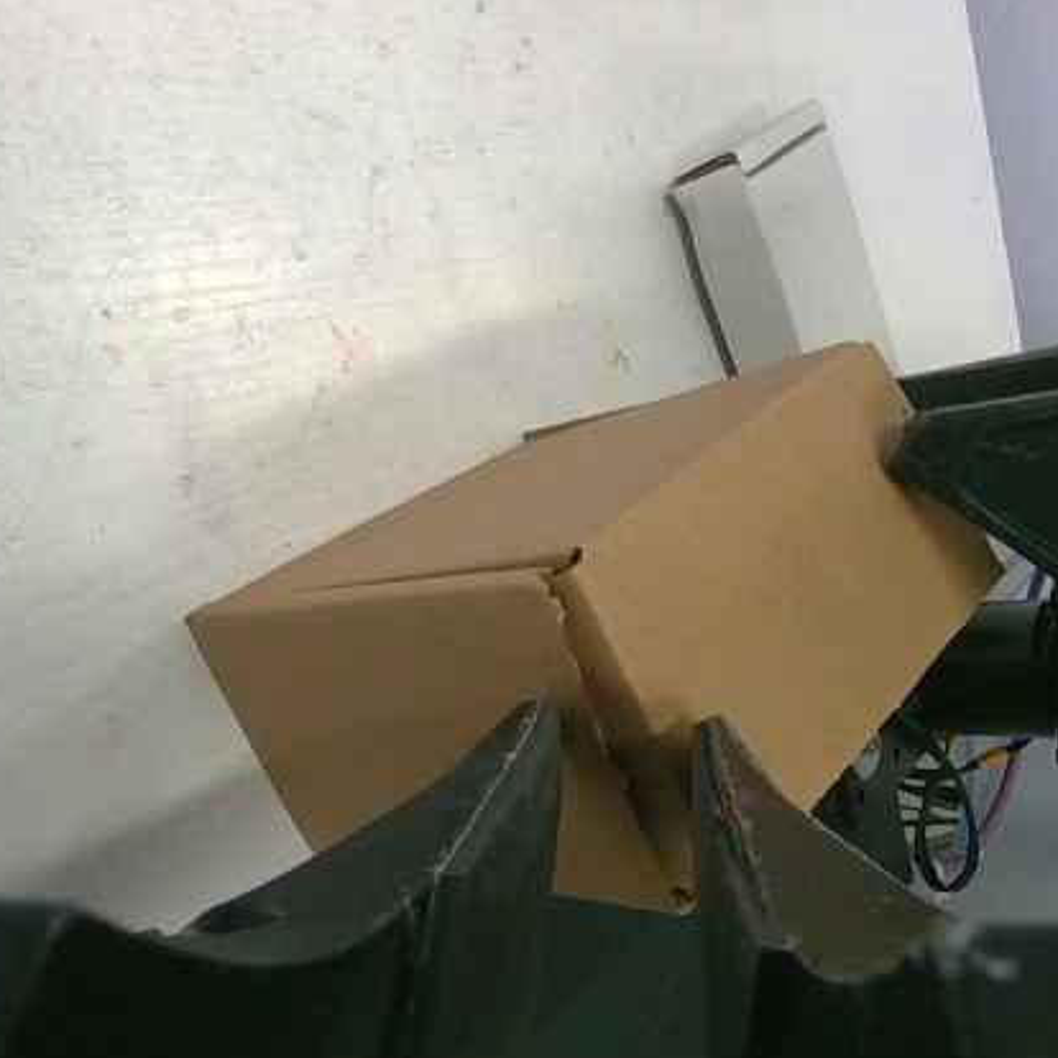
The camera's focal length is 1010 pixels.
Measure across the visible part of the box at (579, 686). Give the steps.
Actual size ~ 15.0 cm
Edge pixels: (299, 832), (931, 504)
Size in the image = sqrt((931 - 299)**2 + (832 - 504)**2) = 712 px
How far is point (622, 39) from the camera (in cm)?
31.9
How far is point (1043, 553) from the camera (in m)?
0.201
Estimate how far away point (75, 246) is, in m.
0.185
